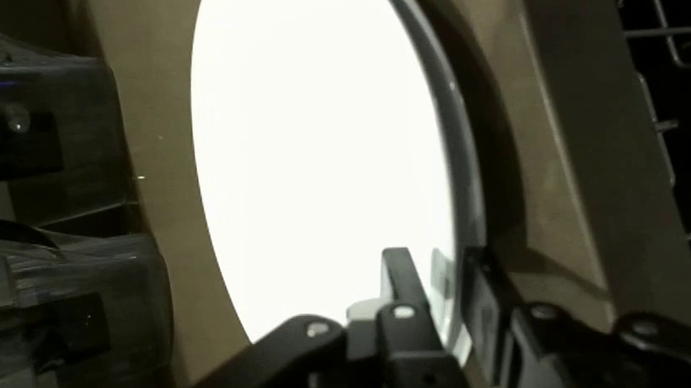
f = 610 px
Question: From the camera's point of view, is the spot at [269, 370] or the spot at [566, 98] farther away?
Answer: spot at [566, 98]

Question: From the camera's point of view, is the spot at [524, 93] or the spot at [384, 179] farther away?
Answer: spot at [384, 179]

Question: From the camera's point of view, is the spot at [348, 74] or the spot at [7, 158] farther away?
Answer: spot at [7, 158]

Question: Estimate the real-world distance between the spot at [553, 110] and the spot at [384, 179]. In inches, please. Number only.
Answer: 2.7

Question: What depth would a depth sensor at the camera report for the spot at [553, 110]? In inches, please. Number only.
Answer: 6.5

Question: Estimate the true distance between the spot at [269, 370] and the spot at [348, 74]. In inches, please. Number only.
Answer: 5.5

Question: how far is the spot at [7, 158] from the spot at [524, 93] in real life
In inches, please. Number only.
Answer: 20.7

